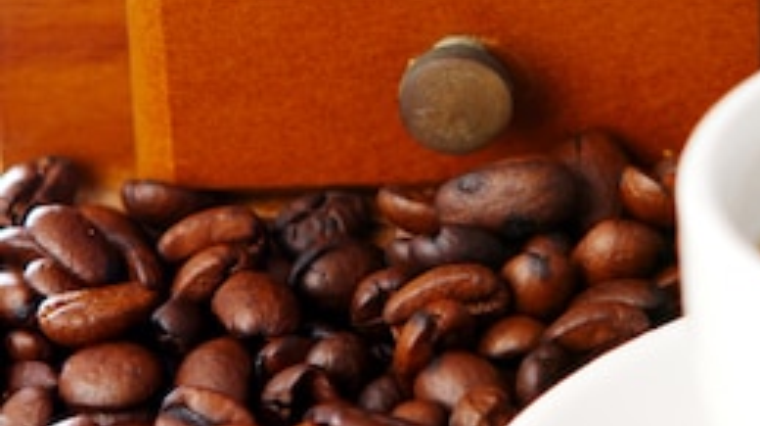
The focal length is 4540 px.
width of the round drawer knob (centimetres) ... 1.3
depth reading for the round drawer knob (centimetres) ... 50.8
